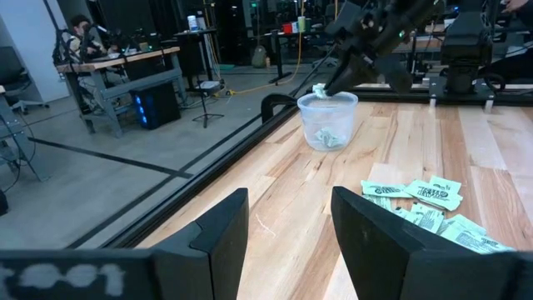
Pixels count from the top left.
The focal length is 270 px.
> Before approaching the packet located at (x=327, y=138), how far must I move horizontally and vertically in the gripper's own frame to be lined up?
Right: 91 millimeters, down: 81 millimeters
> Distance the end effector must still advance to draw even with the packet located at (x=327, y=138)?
355 millimeters
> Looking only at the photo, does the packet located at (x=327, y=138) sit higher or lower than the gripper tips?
Higher
